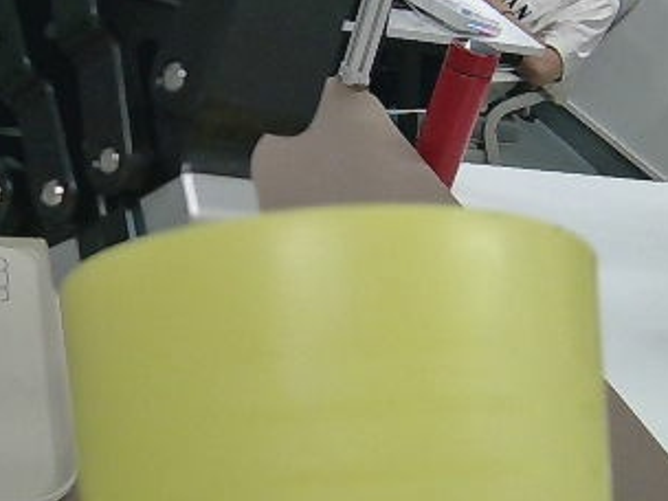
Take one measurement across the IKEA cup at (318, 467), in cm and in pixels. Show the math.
Actual size ≈ 6.6 cm
Endpoints: (79, 478), (608, 455)
Apparent size = √((608 − 79)² + (478 − 455)²) = 529 px
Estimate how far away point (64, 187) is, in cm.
19.1
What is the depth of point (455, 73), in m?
1.262
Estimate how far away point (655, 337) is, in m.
1.187
